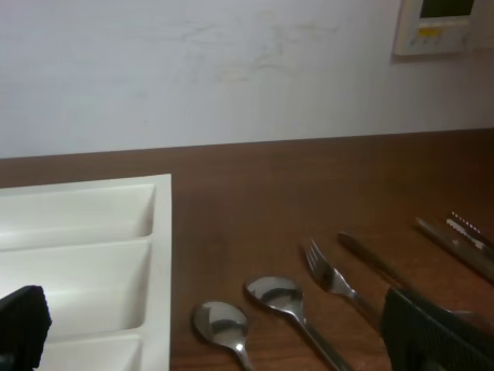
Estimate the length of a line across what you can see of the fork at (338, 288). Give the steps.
True size ≈ 10.1 cm
Opposite edges: (305, 251), (378, 332)
Size in pixels = √((378 − 305)² + (332 − 251)²) = 109 px
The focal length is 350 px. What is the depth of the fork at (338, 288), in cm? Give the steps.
Depth = focal length × true size ÷ size in pixels = 350 × 10.1 ÷ 109 = 32.4 cm
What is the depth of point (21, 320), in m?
0.083
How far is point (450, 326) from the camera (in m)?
0.070
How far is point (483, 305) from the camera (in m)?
0.298
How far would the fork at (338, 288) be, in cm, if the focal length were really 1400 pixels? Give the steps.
Depth = focal length × true size ÷ size in pixels = 1400 × 10.1 ÷ 109 = 129.7 cm
